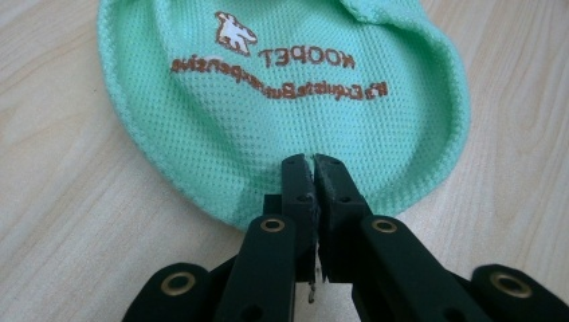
- the spot at 32,44 depth value (millimetres): 121
- depth to the spot at 294,138 (millimetres): 100
- sensor-to-spot at 391,114 distance (millimetres): 111
- the spot at 154,40 observed depth (millimetres): 102
- est. distance the spot at 12,189 to the spot at 8,199 (millimetres): 3
- the spot at 8,199 depth from viewpoint (millimetres): 100
